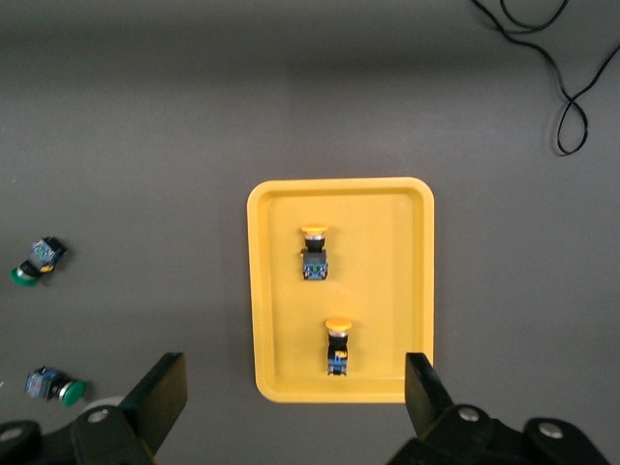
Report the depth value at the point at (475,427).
9.8 cm.
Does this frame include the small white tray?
No.
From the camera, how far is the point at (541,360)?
56.7 cm.
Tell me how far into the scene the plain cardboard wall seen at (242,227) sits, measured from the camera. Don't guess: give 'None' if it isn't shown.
None
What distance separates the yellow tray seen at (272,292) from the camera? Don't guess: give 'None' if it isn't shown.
58.1 cm.
